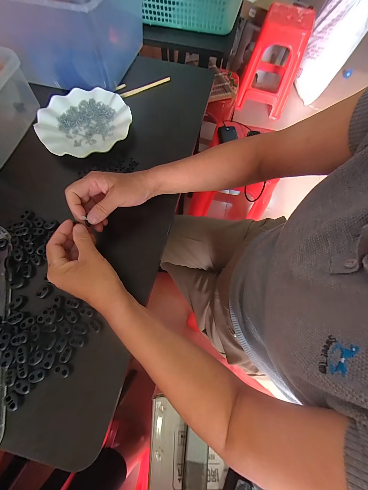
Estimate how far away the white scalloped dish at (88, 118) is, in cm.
39.2
